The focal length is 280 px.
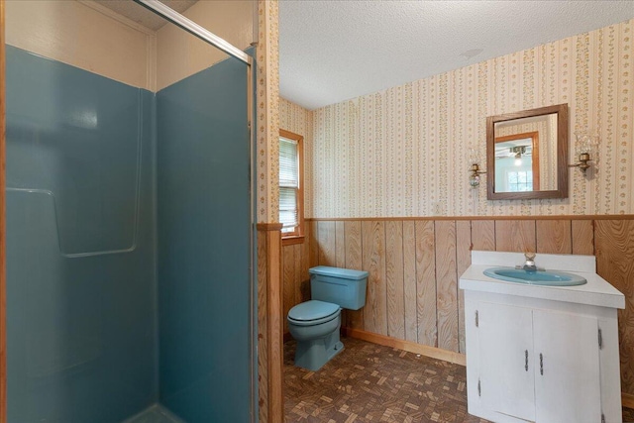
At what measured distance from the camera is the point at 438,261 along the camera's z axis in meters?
2.26

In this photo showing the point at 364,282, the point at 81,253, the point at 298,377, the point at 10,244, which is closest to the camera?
the point at 10,244

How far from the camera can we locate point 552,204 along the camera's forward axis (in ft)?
6.18

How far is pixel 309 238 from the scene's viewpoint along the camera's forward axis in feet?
9.81

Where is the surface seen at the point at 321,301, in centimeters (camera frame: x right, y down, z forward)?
(4, 82, 253)

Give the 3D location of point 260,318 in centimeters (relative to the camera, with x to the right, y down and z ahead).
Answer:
(-26, 49, 128)

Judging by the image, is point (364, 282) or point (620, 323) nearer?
point (620, 323)

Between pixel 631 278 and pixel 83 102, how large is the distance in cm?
331

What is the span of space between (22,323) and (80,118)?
3.36 feet

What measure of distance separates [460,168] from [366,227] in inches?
37.3

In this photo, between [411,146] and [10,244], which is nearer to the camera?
[10,244]

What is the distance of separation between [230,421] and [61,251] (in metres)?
1.19

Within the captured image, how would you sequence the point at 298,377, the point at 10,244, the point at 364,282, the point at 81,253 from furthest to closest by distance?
the point at 364,282
the point at 298,377
the point at 81,253
the point at 10,244

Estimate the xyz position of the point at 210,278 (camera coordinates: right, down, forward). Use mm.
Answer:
(-554, 350, 1437)

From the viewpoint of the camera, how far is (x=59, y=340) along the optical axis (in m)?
1.36

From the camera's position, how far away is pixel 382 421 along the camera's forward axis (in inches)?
63.5

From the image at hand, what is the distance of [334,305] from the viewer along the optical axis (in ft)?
7.63

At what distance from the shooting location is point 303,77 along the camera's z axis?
229 cm

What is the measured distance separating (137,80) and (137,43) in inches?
9.0

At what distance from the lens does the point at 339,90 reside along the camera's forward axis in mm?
2541

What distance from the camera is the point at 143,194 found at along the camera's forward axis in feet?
5.63

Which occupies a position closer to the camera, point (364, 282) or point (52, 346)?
point (52, 346)

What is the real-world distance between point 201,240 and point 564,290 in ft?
6.21
